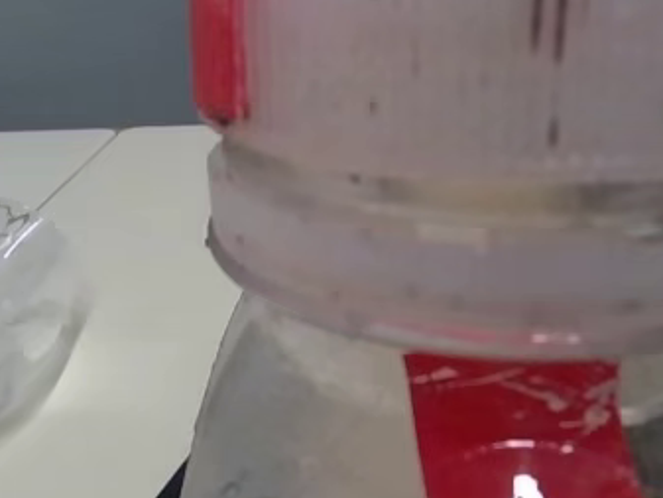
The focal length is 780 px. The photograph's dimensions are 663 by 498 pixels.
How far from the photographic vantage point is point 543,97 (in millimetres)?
66

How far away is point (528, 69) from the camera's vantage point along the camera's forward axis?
0.066m

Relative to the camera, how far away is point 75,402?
0.983ft

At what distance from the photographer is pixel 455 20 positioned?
0.215ft

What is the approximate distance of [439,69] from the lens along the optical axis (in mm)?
67

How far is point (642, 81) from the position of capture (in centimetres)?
6.5

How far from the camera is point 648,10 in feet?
0.208

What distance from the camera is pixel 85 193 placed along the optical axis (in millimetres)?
517

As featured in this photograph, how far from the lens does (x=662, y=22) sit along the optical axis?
64mm
